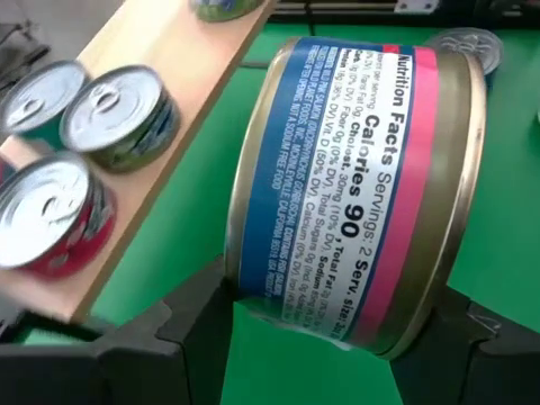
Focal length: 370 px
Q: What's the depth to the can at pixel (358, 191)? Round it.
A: around 7 cm
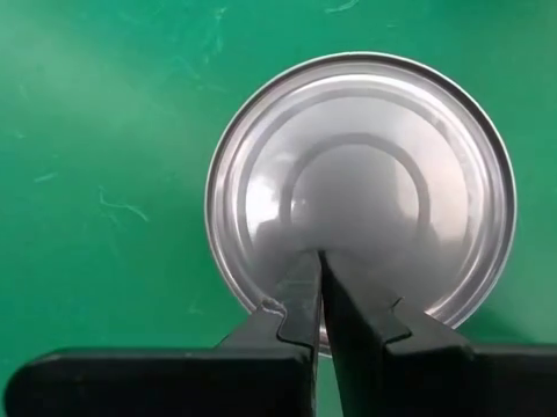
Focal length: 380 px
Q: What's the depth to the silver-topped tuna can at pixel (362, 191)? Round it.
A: around 11 cm
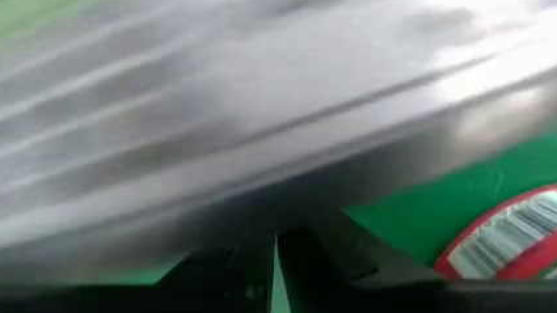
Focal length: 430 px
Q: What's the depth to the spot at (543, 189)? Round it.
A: around 10 cm
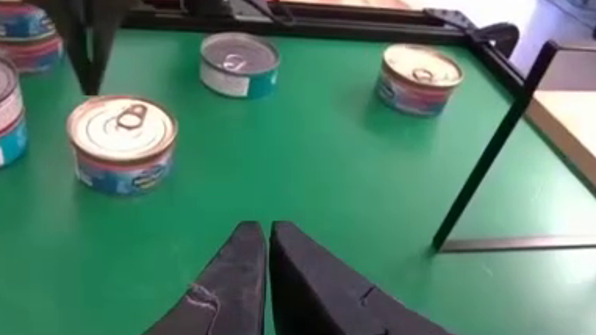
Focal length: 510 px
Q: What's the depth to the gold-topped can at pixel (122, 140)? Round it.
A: around 38 cm
